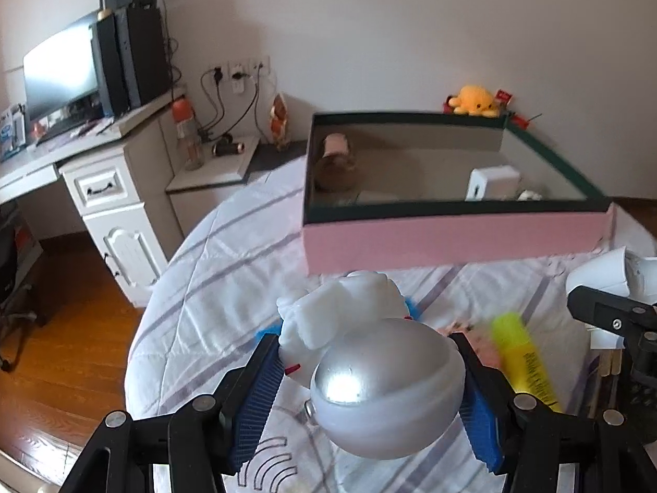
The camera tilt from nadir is 52 degrees.
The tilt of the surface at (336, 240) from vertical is 1 degree.
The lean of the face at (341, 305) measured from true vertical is 76 degrees.
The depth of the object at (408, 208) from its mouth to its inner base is 1.9 inches.
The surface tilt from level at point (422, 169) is 2 degrees.
